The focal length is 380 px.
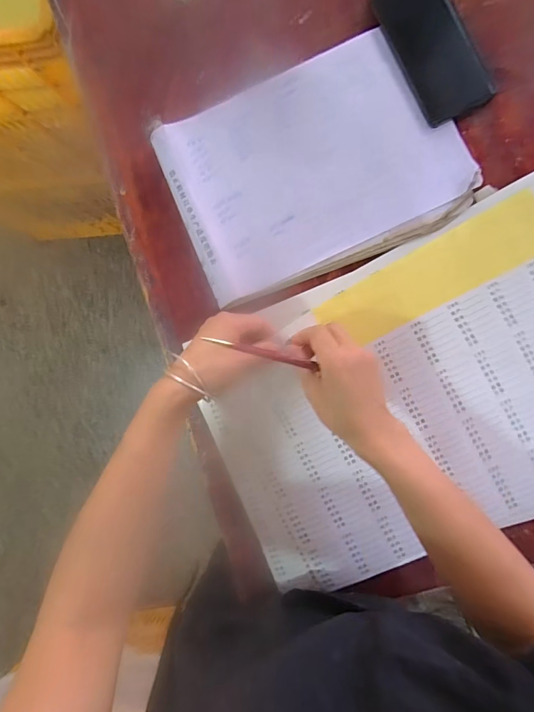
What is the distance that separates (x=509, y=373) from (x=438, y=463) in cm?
12.6

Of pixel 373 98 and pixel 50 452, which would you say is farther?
pixel 50 452

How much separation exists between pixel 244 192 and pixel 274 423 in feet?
0.865

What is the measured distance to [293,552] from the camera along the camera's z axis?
17.76 inches

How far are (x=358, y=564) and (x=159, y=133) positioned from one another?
54.5 centimetres

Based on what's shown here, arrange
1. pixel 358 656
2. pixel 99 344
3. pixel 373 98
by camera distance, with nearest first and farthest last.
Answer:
pixel 358 656
pixel 373 98
pixel 99 344

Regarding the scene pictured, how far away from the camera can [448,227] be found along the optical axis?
1.385ft

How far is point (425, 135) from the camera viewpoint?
1.360 feet

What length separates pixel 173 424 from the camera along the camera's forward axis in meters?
0.329

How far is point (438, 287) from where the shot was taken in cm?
42.1

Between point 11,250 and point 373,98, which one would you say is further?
point 11,250

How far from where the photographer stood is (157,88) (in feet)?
1.512

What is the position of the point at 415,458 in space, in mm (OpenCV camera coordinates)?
(129, 89, 328)

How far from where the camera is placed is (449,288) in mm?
422

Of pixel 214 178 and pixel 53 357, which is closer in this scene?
pixel 214 178

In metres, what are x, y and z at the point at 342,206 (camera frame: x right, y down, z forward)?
(0.084, -0.166, 0.421)

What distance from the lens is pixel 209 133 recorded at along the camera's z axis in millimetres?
434

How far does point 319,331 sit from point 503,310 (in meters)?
0.218

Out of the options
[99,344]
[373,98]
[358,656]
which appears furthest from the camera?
[99,344]

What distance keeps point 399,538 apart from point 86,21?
2.391 ft

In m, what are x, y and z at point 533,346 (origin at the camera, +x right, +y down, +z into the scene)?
(0.291, -0.010, 0.414)

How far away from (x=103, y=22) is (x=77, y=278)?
1058 millimetres

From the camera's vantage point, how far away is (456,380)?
426 millimetres
